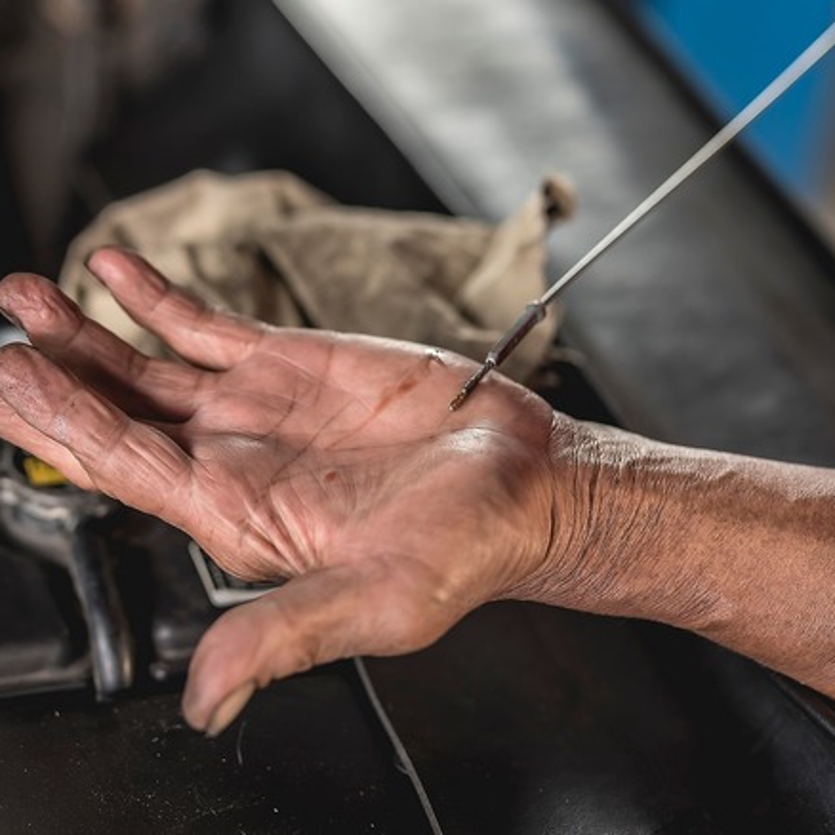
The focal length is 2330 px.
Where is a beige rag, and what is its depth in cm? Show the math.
Position in the image: (330, 262)
Edge pixels: (71, 243), (544, 281)
Span in pixels = sqrt((544 - 71)^2 + (281 - 243)^2) = 475 px
True span: about 17.0 cm
Depth = focal length * true span / span in pixels = 2330 * 17.0 / 475 = 83.4 cm
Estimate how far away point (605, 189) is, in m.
1.037
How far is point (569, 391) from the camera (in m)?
0.801
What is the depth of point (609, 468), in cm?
69.4
